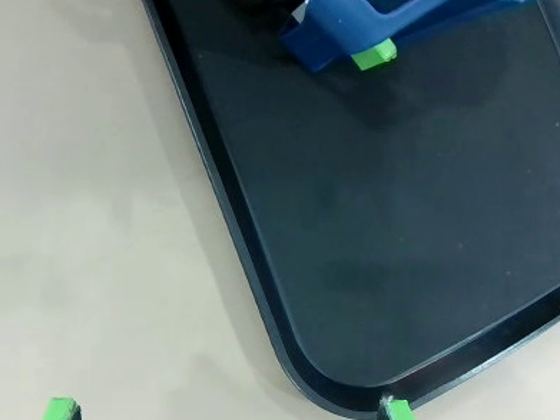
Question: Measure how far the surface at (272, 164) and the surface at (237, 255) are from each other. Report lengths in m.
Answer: 0.048m

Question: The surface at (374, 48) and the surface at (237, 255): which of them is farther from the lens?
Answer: the surface at (237, 255)

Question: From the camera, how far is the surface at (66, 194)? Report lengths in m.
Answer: 0.222m

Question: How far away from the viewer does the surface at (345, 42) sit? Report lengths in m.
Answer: 0.166m

